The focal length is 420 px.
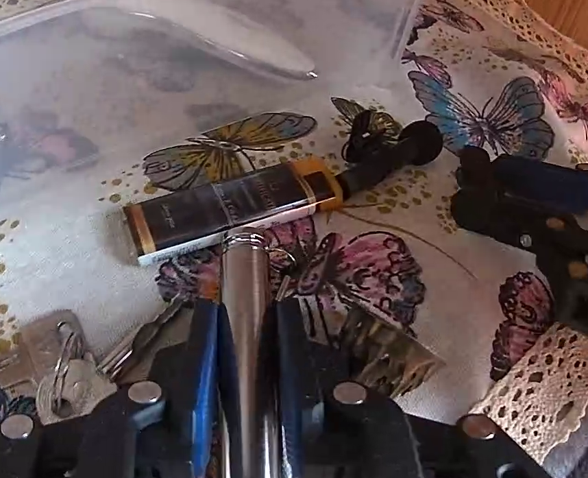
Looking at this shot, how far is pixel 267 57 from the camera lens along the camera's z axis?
16.1 cm

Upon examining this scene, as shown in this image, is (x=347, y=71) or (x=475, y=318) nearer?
(x=475, y=318)

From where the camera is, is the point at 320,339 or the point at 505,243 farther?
the point at 505,243

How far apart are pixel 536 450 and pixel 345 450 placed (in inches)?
3.55

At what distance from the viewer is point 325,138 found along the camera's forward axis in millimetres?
181

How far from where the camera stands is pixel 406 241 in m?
0.157

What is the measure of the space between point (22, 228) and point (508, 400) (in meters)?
0.179

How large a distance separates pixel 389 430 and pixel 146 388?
0.046 m

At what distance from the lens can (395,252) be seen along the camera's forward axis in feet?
0.502

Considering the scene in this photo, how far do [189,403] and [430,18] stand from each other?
31.5cm

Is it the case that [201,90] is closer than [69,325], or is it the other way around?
[69,325]

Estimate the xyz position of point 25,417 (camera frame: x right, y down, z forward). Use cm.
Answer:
(-4.9, 3.5, 6.3)

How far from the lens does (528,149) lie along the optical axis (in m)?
0.198

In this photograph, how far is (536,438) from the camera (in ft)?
0.373

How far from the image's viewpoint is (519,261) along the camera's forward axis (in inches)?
6.30

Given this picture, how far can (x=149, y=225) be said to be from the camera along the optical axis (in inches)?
5.13

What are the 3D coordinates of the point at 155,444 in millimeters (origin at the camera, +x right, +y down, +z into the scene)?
(-24, 38, 67)
